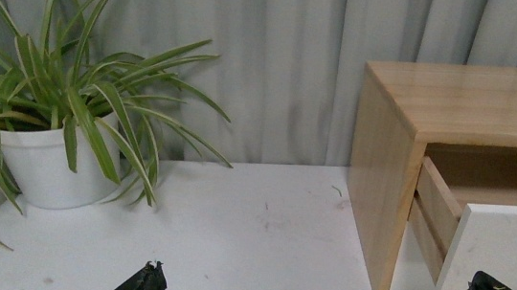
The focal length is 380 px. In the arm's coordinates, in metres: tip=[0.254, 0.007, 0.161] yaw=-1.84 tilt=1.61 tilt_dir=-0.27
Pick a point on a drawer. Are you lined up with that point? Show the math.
Drawer: pixel (493, 208)
Going straight down, the gripper lands: below the picture
Gap right in the picture: about 0.134 m
Gap up in the picture: about 0.128 m
Picture right, in the arm's axes = (cos(yaw), sin(yaw)) = (cos(-1.84), sin(-1.84)) = (-0.266, -0.964)
Picture up, in the arm's axes = (-sin(yaw), cos(yaw)) = (0.964, -0.266)
Move = gap right * picture right + gap up * picture up = 0.134 * (-0.266, -0.964) + 0.128 * (0.964, -0.266) = (0.088, -0.163) m
New position = tip + move = (0.254, 0.007) + (0.088, -0.163) = (0.342, -0.156) m
Length of the move = sqrt(0.088^2 + (-0.163)^2) = 0.185 m
Lined up (within 0.02 m)? 0.185 >= 0.02, so no
